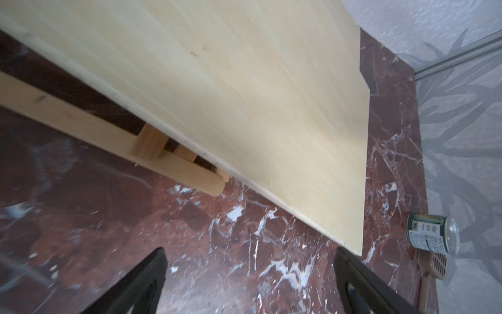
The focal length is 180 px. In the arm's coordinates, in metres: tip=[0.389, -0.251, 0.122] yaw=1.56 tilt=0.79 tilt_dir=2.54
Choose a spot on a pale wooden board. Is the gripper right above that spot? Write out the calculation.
Pale wooden board: at (241, 75)
Where the gripper would land: (199, 221)
Error right in the image ≈ 0.011 m
Error up in the image ≈ 0.120 m
Image right, in the arm's axes = (cos(yaw), sin(yaw)) = (cos(1.56), sin(1.56)) = (0.011, 1.000)
Image up, in the arm's axes = (-sin(yaw), cos(yaw)) = (-1.000, 0.011)
Move = error right × image right + error up × image up = 0.011 × (0.011, 1.000) + 0.120 × (-1.000, 0.011) = (-0.120, 0.012) m
New position = tip + move = (0.389, -0.251) + (-0.120, 0.012) = (0.269, -0.239) m
Distance to move = √((-0.120)² + 0.012²) = 0.121 m
Lined up (within 0.02 m)? 0.121 ≥ 0.02, so no
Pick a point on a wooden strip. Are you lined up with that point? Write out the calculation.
Wooden strip: at (112, 136)
Where the gripper would land: (199, 221)
Error right in the image ≈ -0.078 m
Error up in the image ≈ 0.070 m
Image right, in the arm's axes = (cos(yaw), sin(yaw)) = (cos(1.56), sin(1.56)) = (0.011, 1.000)
Image up, in the arm's axes = (-sin(yaw), cos(yaw)) = (-1.000, 0.011)
Move = error right × image right + error up × image up = -0.078 × (0.011, 1.000) + 0.070 × (-1.000, 0.011) = (-0.071, -0.077) m
New position = tip + move = (0.389, -0.251) + (-0.071, -0.077) = (0.318, -0.328) m
Distance to move = √((-0.071)² + (-0.077)²) = 0.105 m
Lined up (within 0.02 m)? 0.105 ≥ 0.02, so no
